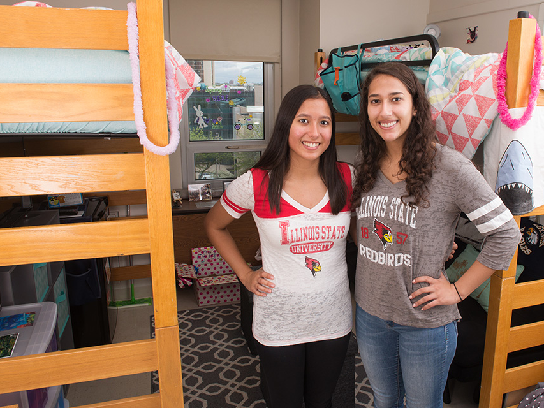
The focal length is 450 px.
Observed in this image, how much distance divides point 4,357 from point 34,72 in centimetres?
89

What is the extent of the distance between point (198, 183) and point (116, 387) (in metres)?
1.89

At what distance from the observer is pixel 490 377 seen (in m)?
1.66

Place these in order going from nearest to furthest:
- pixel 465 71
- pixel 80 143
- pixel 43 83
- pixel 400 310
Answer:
pixel 43 83 → pixel 400 310 → pixel 465 71 → pixel 80 143

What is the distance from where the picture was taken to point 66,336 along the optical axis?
7.94 feet

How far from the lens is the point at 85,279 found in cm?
253

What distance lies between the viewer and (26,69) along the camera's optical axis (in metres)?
1.12

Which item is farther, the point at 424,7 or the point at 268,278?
the point at 424,7

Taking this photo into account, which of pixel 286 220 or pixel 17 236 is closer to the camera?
pixel 17 236

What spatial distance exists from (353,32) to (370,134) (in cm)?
229

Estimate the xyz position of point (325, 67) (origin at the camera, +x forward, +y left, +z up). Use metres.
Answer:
(2.77, -0.33, 0.85)

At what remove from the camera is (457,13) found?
3176 mm

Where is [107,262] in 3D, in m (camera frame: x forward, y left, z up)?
(3.20, 1.17, -0.42)

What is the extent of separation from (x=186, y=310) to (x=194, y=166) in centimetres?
122

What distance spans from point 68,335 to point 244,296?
976mm

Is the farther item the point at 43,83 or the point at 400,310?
the point at 400,310

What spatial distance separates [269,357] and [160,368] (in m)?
0.34

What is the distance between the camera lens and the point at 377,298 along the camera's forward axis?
1350 millimetres

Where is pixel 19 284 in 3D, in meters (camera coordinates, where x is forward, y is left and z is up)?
(1.95, 1.09, -0.35)

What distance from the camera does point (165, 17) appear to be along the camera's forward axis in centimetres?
343

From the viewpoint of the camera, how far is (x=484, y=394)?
1.70 m

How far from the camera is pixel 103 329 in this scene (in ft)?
8.67

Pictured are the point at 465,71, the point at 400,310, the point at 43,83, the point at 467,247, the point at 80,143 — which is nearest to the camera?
the point at 43,83
